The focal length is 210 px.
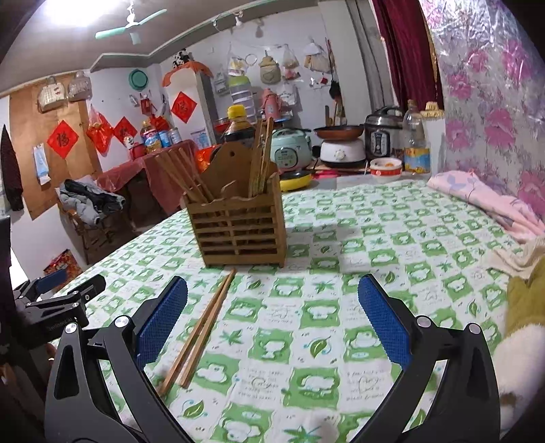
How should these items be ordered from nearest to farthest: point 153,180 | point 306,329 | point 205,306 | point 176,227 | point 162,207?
1. point 306,329
2. point 205,306
3. point 176,227
4. point 153,180
5. point 162,207

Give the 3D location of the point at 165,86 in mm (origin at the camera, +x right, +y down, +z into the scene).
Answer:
(-1429, -1750, 2113)

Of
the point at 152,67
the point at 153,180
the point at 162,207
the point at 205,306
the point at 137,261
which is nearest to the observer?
the point at 205,306

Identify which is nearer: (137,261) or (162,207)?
(137,261)

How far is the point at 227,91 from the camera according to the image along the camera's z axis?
7.524 ft

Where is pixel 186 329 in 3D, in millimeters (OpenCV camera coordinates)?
(-106, 137, 216)

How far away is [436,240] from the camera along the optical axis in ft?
0.914

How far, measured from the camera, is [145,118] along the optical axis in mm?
2396

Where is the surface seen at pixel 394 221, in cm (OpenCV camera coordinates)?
(24.6, 0.7, 37.1)

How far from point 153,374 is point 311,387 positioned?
0.536ft

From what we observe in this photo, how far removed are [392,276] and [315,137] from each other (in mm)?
2401

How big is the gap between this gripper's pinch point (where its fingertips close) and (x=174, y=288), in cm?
6.2

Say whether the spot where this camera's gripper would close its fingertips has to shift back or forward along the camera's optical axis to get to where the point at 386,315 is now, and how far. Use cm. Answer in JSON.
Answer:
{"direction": "back", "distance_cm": 5.4}

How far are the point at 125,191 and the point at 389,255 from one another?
230.1cm

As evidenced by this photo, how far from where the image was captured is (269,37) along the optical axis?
1840 millimetres

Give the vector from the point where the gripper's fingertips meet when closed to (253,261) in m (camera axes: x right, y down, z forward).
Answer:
(-0.031, 0.031, 0.196)

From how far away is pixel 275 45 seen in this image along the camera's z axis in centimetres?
188.2

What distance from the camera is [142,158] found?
147.5cm

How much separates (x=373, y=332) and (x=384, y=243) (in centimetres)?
18.0

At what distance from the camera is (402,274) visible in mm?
236

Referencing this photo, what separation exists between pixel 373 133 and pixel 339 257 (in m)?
0.757

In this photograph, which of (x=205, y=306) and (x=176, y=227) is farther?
(x=176, y=227)

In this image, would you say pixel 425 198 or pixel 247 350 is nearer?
pixel 247 350

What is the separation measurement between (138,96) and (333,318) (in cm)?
339.7

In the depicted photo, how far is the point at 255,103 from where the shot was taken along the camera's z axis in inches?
86.34

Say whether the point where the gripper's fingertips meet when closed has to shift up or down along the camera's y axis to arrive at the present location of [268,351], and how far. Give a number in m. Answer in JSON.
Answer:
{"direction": "down", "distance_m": 0.096}

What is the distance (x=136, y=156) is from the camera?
1492mm
